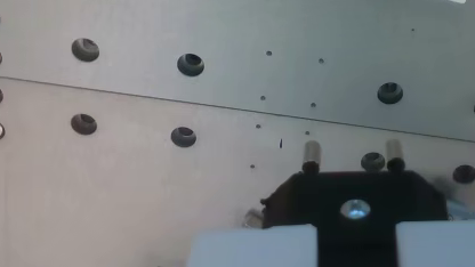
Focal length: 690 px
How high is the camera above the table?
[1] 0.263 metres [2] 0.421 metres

2

